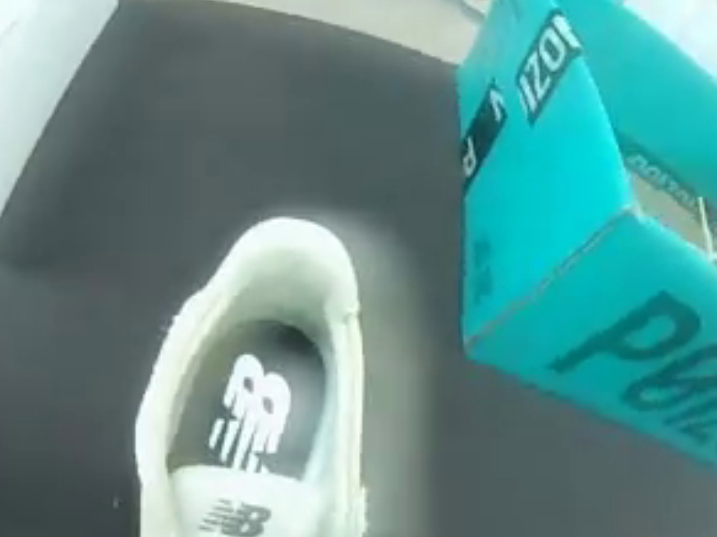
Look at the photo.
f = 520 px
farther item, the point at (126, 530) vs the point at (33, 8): The point at (33, 8).
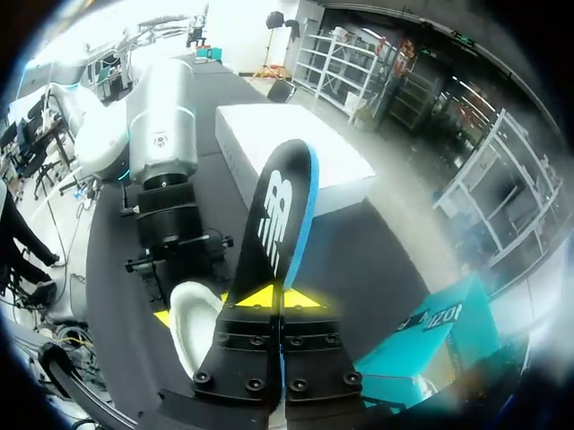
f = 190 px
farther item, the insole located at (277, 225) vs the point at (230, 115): The point at (230, 115).
